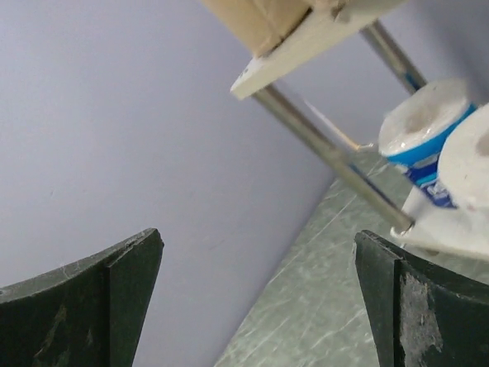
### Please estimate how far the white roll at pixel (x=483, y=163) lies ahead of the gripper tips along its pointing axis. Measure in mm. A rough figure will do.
99 millimetres forward.

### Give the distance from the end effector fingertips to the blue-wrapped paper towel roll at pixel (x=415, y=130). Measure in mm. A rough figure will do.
The blue-wrapped paper towel roll at pixel (x=415, y=130) is 272 millimetres away.

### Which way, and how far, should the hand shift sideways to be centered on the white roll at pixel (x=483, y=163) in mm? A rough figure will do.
Best guess: 170 millimetres to the right.

